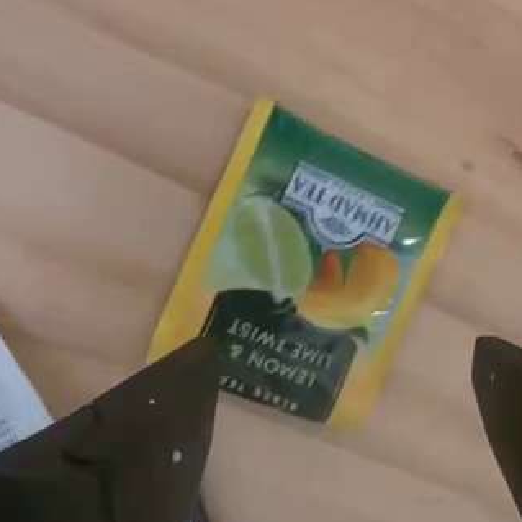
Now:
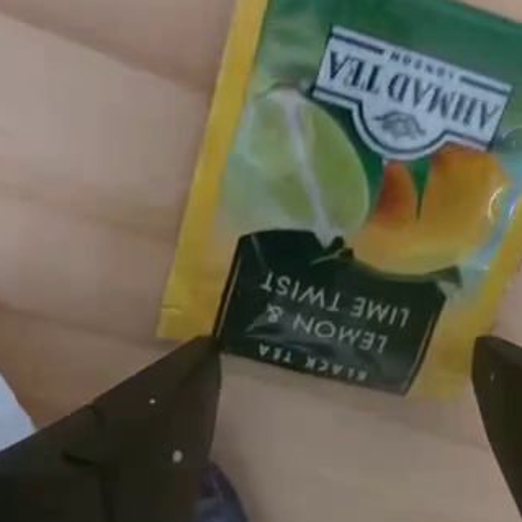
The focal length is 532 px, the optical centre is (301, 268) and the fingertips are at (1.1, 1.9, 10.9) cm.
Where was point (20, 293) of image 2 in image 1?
[49, 328]
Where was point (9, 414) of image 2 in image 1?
[37, 417]
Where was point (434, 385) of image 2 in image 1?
[344, 417]
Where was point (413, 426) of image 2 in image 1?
[328, 445]
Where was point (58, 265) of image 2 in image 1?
[80, 308]
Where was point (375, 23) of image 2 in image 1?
[325, 162]
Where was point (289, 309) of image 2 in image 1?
[247, 348]
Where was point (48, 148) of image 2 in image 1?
[82, 222]
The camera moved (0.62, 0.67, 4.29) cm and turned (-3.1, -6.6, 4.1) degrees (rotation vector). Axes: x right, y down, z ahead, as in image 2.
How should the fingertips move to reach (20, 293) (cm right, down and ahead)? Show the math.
Same point in image 1: (49, 328)
Lens distortion: small
With the camera's turn undone = (49, 328) rotated by (3.1, 6.6, -4.1) degrees = (125, 312)
Shift in x = 125 - 20 = 105 px
Pixels from centre = 125 - 301 = -176 px
Depth = (focal length * move right - pixels from centre * move ahead) / shift = (532 * 0.62 - (-176) * 4.29) / 105 = (329.84 - (-755.04)) / 105 = 1084.88 / 105 = 10.3 cm
Right of the camera = (x - centre x) * depth / focal length = (20 - 301) * 10.3 / 532 = -5.4 cm
Down from the camera = (y - centre y) * depth / focal length = (293 - 268) * 10.3 / 532 = 0.5 cm
From the fingertips = (right, down, depth) - fingertips = (-5.4, 0.5, 10.3) - (1.1, 1.9, 10.9) = (-6.5, -1.4, -0.6) cm
Between the fingers? no
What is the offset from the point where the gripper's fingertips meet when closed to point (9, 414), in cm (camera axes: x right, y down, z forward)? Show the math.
Same point in image 1: (37, 417)
Lens distortion: small
With the camera's turn undone = (37, 417) rotated by (3.1, 6.6, -4.1) degrees = (122, 395)
Shift in x = 122 - 9 = 113 px
Pixels from centre = 122 - 301 = -179 px
Depth = (focal length * move right - pixels from centre * move ahead) / shift = (532 * 0.62 - (-179) * 4.29) / 113 = (329.84 - (-767.91)) / 113 = 1097.75 / 113 = 9.7 cm
Right of the camera = (x - centre x) * depth / focal length = (9 - 301) * 9.7 / 532 = -5.3 cm
Down from the camera = (y - centre y) * depth / focal length = (414 - 268) * 9.7 / 532 = 2.7 cm
From the fingertips = (right, down, depth) - fingertips = (-5.3, 2.7, 9.7) - (1.1, 1.9, 10.9) = (-6.4, 0.8, -1.2) cm
Between the fingers? no
